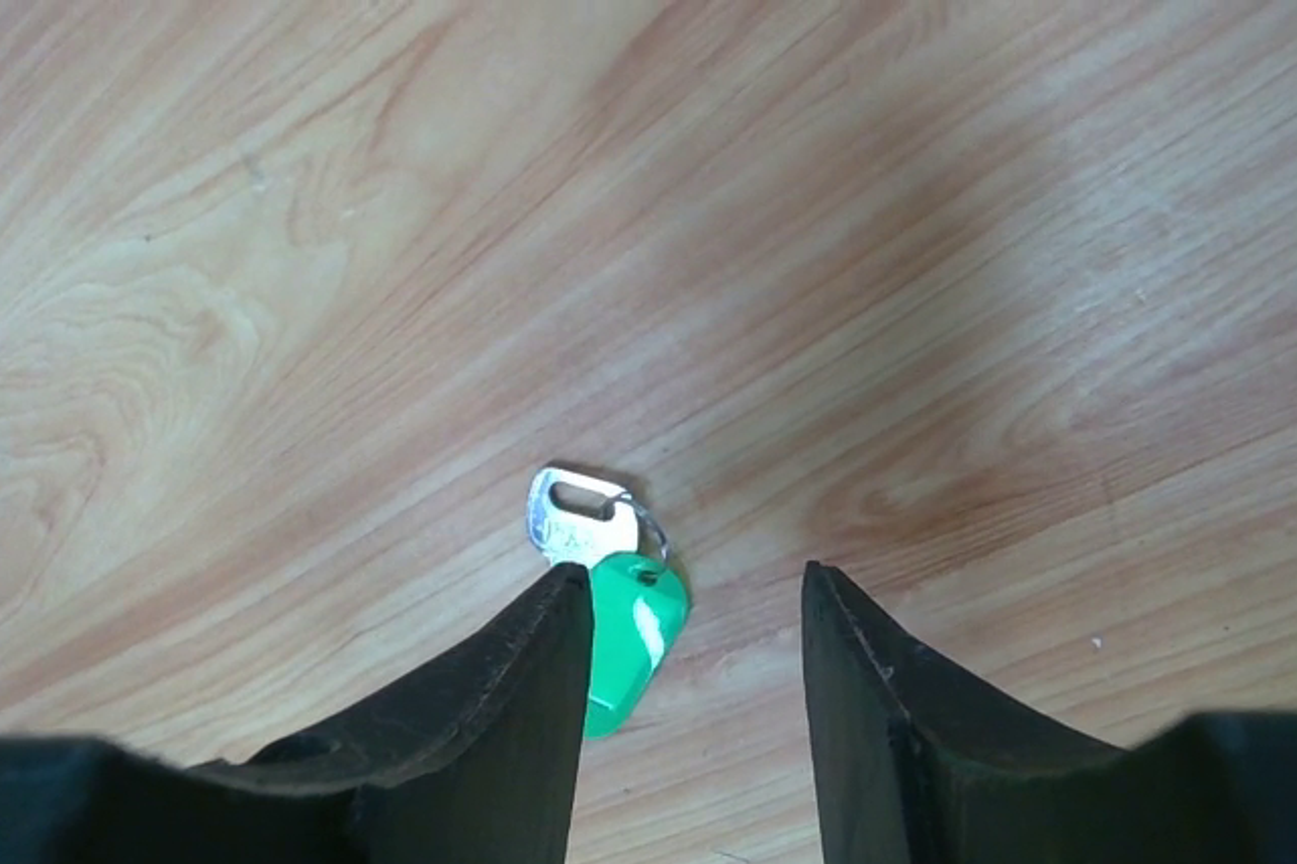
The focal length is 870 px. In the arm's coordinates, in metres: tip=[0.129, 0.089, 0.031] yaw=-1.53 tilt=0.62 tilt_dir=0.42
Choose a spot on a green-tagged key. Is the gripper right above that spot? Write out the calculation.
Green-tagged key: pixel (628, 608)
Where the gripper would land: (698, 537)
Gap right in the image ~ -0.013 m
Gap up in the image ~ -0.014 m
Image right, in the arm's axes = (cos(yaw), sin(yaw)) = (cos(-1.53), sin(-1.53)) = (0.041, -0.999)
Image up, in the arm's axes = (-sin(yaw), cos(yaw)) = (0.999, 0.041)
Move = gap right * image right + gap up * image up = -0.013 * (0.041, -0.999) + (-0.014) * (0.999, 0.041) = (-0.015, 0.012) m
Goal = tip + move = (0.129, 0.089) + (-0.015, 0.012) = (0.114, 0.101) m
Distance to move = sqrt((-0.015)**2 + 0.012**2) = 0.019 m
Lined up (within 0.02 m)? 0.019 < 0.02, so yes
